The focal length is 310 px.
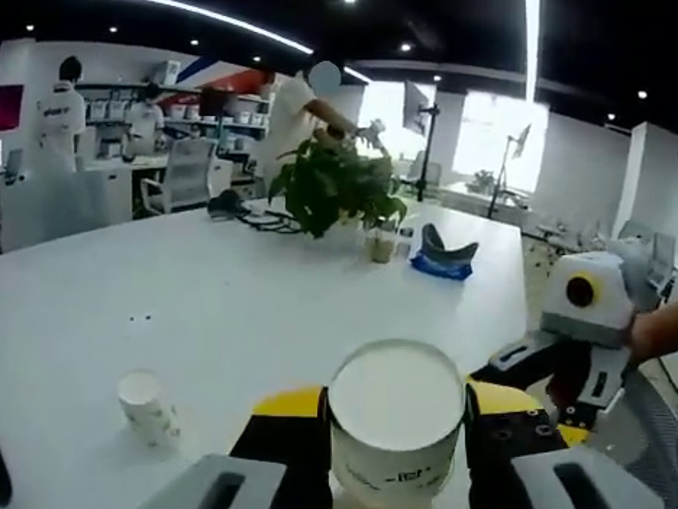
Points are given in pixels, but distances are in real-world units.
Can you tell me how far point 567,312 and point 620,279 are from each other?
5.0 centimetres

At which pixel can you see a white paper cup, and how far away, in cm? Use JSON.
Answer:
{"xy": [394, 421], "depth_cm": 9.0}

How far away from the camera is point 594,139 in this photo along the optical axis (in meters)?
3.81

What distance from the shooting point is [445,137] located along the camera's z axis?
17.489 feet

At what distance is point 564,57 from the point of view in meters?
2.70

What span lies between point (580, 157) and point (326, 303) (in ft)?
18.94

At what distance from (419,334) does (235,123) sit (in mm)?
5567

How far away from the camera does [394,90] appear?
213.93 inches

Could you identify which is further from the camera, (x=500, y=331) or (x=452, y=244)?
(x=452, y=244)

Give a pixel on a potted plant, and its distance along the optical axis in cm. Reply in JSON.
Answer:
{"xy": [336, 186], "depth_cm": 77.5}

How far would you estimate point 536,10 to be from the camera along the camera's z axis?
1.52 metres

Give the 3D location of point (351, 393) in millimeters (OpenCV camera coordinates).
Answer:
(3, 49, 100)

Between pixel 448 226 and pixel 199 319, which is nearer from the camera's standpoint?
pixel 199 319

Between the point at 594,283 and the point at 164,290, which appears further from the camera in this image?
the point at 164,290

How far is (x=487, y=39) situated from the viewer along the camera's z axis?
3213mm

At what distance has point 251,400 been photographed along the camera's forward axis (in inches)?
14.00

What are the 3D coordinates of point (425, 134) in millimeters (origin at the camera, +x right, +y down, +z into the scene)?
(690, -1000, 2332)

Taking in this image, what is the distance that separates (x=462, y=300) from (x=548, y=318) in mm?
506

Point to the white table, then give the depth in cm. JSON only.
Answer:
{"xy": [213, 302], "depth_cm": 56.1}

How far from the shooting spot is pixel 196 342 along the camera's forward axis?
443mm

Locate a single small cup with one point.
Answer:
[148,405]
